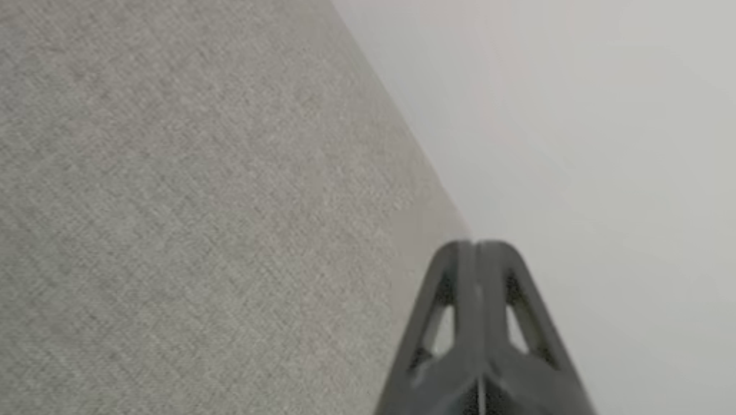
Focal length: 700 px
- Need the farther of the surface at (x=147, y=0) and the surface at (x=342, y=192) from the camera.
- the surface at (x=342, y=192)
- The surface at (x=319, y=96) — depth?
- 0.353 metres
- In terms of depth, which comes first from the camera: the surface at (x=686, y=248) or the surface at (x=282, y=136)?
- the surface at (x=282, y=136)
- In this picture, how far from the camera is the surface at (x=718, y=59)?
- 0.542 metres
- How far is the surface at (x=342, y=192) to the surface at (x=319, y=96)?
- 0.052 metres
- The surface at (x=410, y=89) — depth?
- 0.639 metres
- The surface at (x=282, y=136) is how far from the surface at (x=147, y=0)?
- 0.075 metres
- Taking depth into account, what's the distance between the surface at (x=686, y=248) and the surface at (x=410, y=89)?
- 0.312 metres
